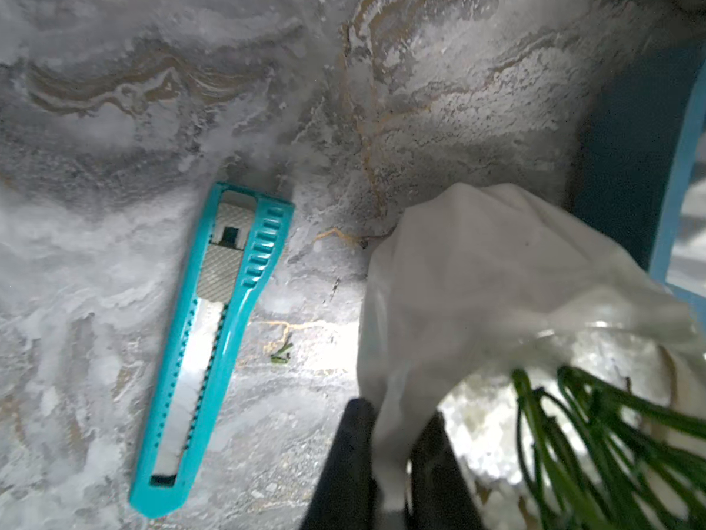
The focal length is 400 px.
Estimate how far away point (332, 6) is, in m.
0.163
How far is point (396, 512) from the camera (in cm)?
6.7
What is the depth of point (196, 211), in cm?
16.3
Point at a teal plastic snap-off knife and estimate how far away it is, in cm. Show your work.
Position in the image: (246, 218)
Opposite edges: (148, 518), (255, 191)
Apparent span = √((255 − 148)² + (518 − 191)²) = 344 px
Physical span ≈ 14.1 cm
Distance = focal length × physical span / apparent span = 400 × 14.1 / 344 = 16.4 cm
